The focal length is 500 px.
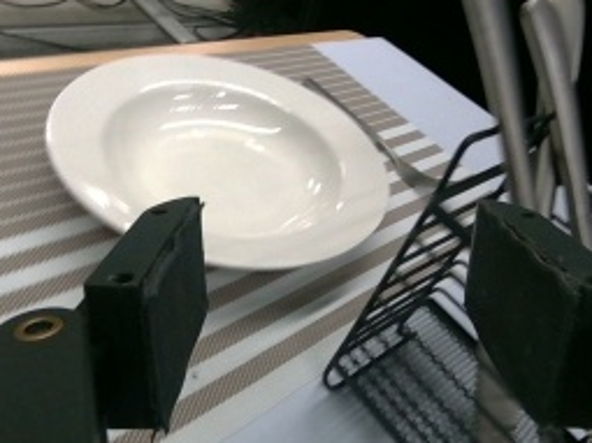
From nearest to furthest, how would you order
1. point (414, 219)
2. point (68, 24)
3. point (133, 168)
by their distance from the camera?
point (133, 168), point (414, 219), point (68, 24)

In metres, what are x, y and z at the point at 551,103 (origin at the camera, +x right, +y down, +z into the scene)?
(0.102, -0.047, 0.200)

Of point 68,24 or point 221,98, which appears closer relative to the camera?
point 221,98

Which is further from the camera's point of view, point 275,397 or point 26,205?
point 26,205

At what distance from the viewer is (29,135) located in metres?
0.324

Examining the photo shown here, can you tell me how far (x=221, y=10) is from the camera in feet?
7.021

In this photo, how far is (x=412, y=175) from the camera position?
41.5 centimetres

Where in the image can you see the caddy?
[419, 325]

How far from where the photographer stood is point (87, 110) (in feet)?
1.010

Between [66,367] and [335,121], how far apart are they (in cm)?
33.3

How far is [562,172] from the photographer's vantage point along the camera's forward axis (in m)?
0.199

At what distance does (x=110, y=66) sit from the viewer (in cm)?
34.2

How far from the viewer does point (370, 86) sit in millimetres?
516

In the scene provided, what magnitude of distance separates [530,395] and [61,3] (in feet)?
6.852

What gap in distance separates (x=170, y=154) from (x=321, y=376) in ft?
0.583

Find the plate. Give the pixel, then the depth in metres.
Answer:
(210, 151), 0.353 metres

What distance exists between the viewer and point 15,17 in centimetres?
165.0

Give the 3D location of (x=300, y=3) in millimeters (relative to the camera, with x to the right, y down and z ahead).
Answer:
(18, -768, 1799)

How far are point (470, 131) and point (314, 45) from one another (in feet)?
0.626
